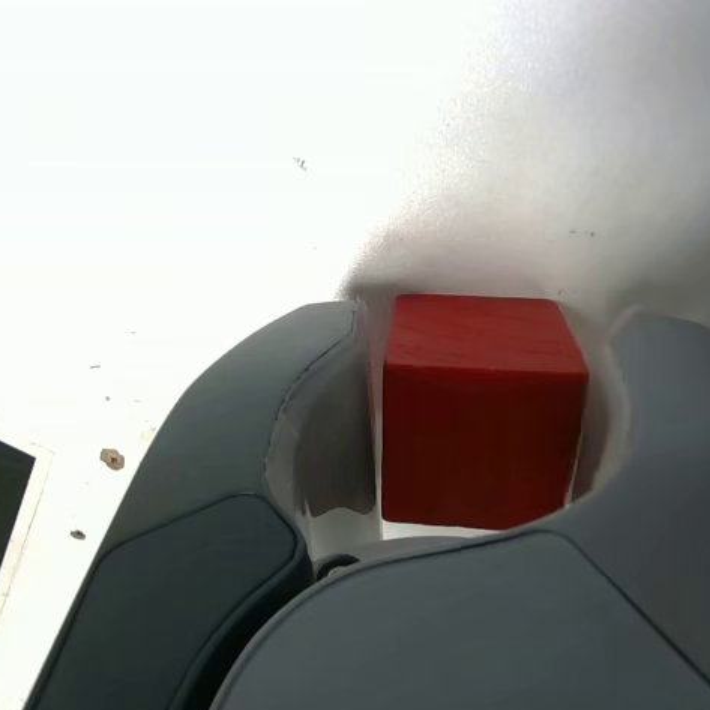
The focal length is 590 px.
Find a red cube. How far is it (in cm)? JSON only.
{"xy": [487, 374], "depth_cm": 11.2}
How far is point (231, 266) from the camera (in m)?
0.152
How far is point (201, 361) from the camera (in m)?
0.166
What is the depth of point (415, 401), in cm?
11.6
